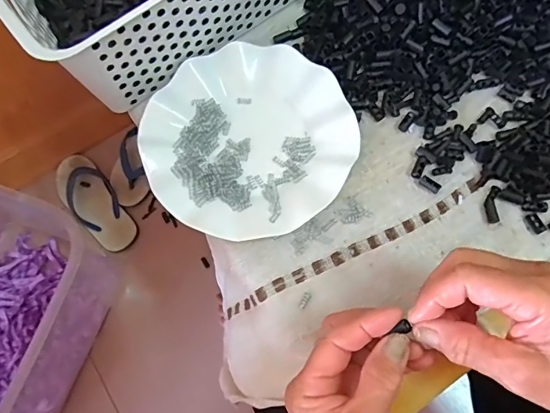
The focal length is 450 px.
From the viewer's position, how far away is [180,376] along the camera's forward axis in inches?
32.99

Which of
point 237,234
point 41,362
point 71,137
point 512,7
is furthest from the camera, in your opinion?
point 71,137

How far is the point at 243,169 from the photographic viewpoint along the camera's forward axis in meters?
0.40

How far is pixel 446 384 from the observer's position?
340 millimetres

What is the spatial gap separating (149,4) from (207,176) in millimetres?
143

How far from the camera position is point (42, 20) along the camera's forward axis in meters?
0.45

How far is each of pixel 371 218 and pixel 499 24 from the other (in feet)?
0.71

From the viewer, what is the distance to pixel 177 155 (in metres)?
0.40

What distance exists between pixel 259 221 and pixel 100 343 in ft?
2.02

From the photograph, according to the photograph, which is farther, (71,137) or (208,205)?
(71,137)

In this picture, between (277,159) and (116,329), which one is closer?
(277,159)

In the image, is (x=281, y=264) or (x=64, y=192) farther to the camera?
(x=64, y=192)

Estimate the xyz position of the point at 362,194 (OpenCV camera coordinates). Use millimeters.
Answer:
(77, -11, 393)

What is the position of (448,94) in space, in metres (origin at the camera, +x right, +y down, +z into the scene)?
(0.159, -0.103, 0.410)

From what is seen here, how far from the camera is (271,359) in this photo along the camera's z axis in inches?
14.51

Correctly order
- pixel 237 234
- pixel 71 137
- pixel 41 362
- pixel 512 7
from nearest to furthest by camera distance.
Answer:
pixel 237 234 < pixel 512 7 < pixel 41 362 < pixel 71 137

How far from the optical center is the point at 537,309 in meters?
0.24

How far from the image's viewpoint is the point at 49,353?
0.80 meters

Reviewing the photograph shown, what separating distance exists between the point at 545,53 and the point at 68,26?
0.44 metres

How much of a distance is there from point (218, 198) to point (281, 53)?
15.0cm

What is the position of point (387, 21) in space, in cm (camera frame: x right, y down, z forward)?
(10.1, -16.6, 40.3)

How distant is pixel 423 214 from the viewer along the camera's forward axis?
1.262ft

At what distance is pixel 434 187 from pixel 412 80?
10.4cm
